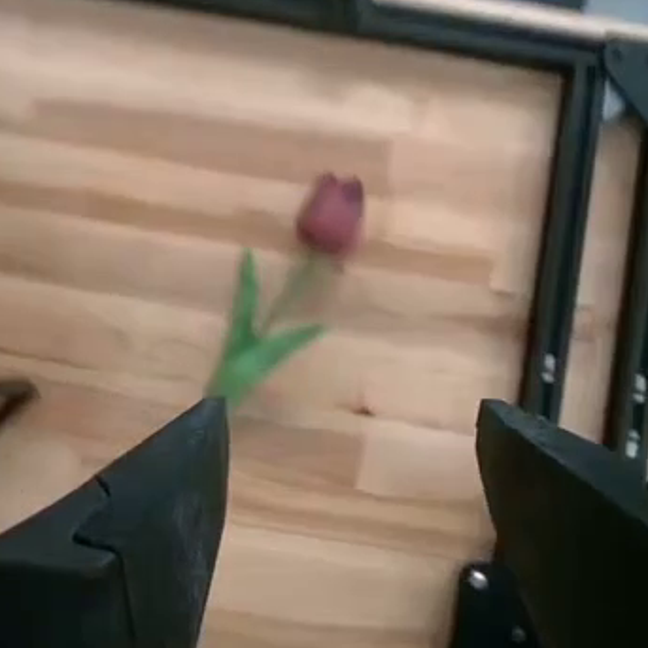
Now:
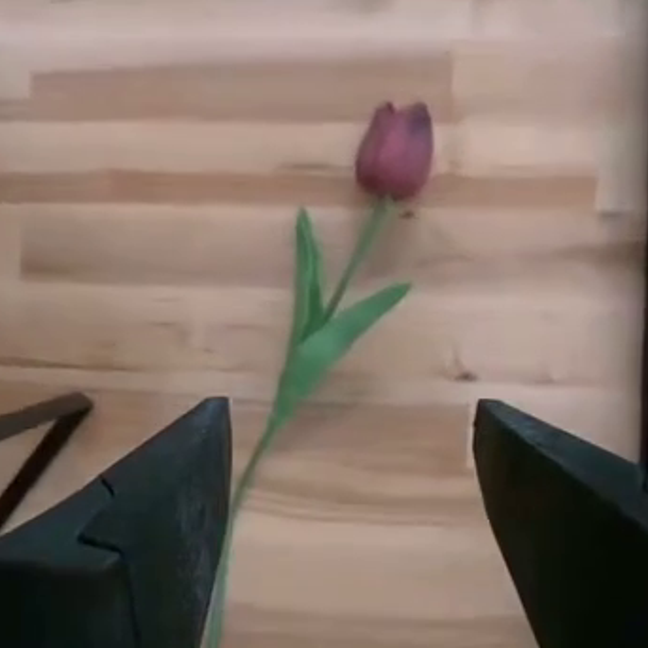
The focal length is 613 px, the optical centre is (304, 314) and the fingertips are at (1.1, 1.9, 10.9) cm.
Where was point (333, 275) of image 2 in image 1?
[265, 308]
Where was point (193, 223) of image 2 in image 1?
[152, 246]
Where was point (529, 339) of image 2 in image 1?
[422, 386]
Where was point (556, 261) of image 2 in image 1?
[452, 324]
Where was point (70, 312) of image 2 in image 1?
[31, 307]
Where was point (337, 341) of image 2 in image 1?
[260, 364]
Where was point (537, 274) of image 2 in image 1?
[435, 333]
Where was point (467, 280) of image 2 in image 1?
[377, 329]
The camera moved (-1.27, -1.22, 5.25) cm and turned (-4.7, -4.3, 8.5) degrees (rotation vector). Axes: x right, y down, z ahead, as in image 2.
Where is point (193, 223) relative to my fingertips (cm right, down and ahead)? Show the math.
Match in image 1: (152, 246)
Lens distortion: small
Corrected for the turn = (152, 246) rotated by (4.7, 4.3, -8.5) degrees = (187, 216)
Shift in y = 216 - 223 = -7 px, too small to triangulate
Estimated depth ≈ 32.7 cm
Right of the camera = (x - centre x) * depth / focal length = (193 - 304) * 32.7 / 613 = -5.9 cm
Down from the camera = (y - centre y) * depth / focal length = (223 - 314) * 32.7 / 613 = -4.9 cm
From the fingertips = (right, down, depth) - fingertips = (-5.9, -4.9, 32.7) - (1.1, 1.9, 10.9) = (-7.0, -6.8, 21.8) cm
Between the fingers? no
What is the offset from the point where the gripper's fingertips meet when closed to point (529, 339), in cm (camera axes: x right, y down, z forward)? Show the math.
Match in image 1: (422, 386)
Lens distortion: small
Corrected for the turn = (422, 386) rotated by (4.7, 4.3, -8.5) degrees = (475, 315)
Shift in x = 475 - 529 = -54 px
Pixels from centre = 475 - 304 = 171 px
Depth = (focal length * move right - pixels from centre * move ahead) / shift = (613 * (-1.27) - 171 * 5.25) / (-54) = (-778.51 - 897.75) / (-54) = -1676.26 / (-54) = 31.0 cm
Right of the camera = (x - centre x) * depth / focal length = (529 - 304) * 31.0 / 613 = 11.4 cm
Down from the camera = (y - centre y) * depth / focal length = (339 - 314) * 31.0 / 613 = 1.3 cm
From the fingertips = (right, down, depth) - fingertips = (11.4, 1.3, 31.0) - (1.1, 1.9, 10.9) = (10.3, -0.6, 20.1) cm
Between the fingers? no
